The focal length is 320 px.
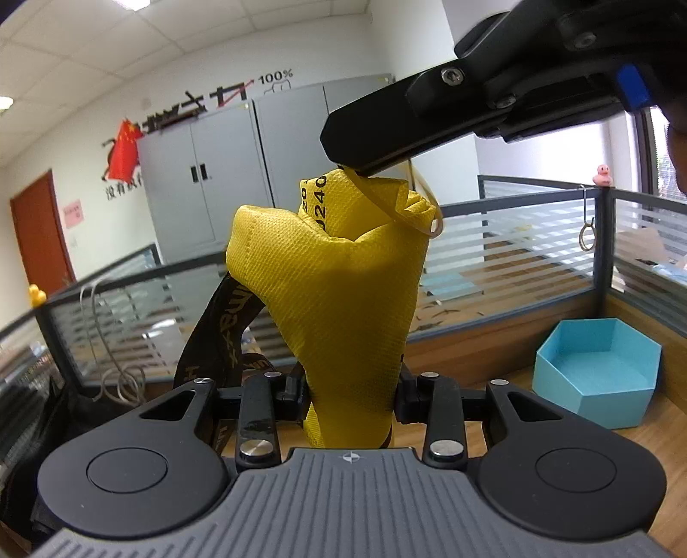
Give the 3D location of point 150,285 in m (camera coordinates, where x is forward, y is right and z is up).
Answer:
(0.499, -0.367, -0.004)

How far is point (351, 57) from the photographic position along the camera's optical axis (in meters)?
2.17

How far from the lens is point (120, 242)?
8.102ft

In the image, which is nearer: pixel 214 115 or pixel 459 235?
pixel 459 235

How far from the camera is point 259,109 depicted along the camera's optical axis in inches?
74.60

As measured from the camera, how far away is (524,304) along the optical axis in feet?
1.94

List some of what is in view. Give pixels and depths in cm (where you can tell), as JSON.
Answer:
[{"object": "wooden desk", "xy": [644, 433]}, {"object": "rolled-up yellow shopping bag", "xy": [338, 292]}, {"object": "blue hexagonal box", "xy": [596, 371], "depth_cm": 51.5}, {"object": "black printed strap", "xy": [223, 330]}, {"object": "thin yellowish rubber band", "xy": [439, 217]}]

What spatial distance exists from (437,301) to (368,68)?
241.9 centimetres

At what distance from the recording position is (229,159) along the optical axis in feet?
6.53

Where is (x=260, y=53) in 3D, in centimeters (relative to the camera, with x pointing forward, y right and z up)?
(210.2, -77.7, 190.9)

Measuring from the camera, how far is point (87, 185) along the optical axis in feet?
7.40

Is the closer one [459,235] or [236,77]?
[459,235]

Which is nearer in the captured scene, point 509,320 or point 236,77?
point 509,320

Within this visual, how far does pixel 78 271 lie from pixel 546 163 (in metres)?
4.04

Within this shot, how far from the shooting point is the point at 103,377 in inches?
18.26

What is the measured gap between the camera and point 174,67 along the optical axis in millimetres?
2040

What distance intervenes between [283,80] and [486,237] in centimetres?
241.4

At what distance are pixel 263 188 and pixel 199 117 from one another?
739mm
